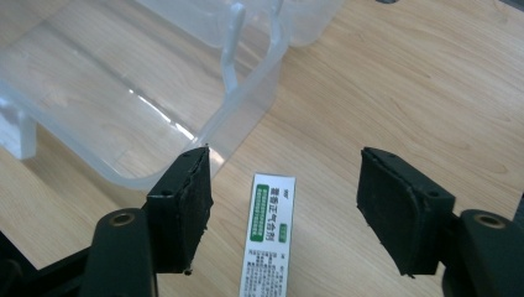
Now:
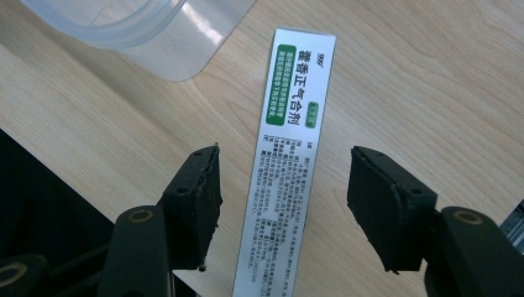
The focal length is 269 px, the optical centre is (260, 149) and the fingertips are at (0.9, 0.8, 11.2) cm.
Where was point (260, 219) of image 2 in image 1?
out of view
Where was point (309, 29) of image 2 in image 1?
[279, 169]
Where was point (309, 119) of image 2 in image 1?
[281, 236]
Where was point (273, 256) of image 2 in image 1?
out of view
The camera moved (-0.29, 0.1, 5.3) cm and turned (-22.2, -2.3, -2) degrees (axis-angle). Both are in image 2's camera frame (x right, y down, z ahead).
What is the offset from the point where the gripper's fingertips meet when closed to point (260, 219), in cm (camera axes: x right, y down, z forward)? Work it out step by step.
Match in image 1: out of view, so can't triangulate
Depth by eye ≈ 11.9 cm
Right of the camera = (x - centre x) * depth / focal length = (260 - 260) * 11.9 / 269 = 0.0 cm
Down from the camera = (y - centre y) * depth / focal length = (219 - 149) * 11.9 / 269 = 3.1 cm
From the fingertips = (right, down, depth) - fingertips = (0.0, 3.1, 11.9) - (0.9, 0.8, 11.2) = (-0.9, 2.3, 0.7) cm
Between the fingers? no
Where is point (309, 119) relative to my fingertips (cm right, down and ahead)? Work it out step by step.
Match in image 1: (281, 236)
Lens distortion: small
Corrected for the turn = (281, 236) rotated by (22.2, 2.3, 2) degrees = (290, 130)
Disparity in x = 290 - 309 = -19 px
Pixels from centre = 290 - 260 = 30 px
Depth = (focal length * move right - pixels from centre * move ahead) / disparity = (269 * (-0.29) - 30 * 5.3) / (-19) = (-78.01 - 159) / (-19) = -237.01 / (-19) = 12.5 cm
Right of the camera = (x - centre x) * depth / focal length = (309 - 260) * 12.5 / 269 = 2.3 cm
Down from the camera = (y - centre y) * depth / focal length = (119 - 149) * 12.5 / 269 = -1.4 cm
From the fingertips = (right, down, depth) - fingertips = (2.3, -1.4, 12.5) - (0.9, 0.8, 11.2) = (1.4, -2.2, 1.3) cm
Between the fingers? no
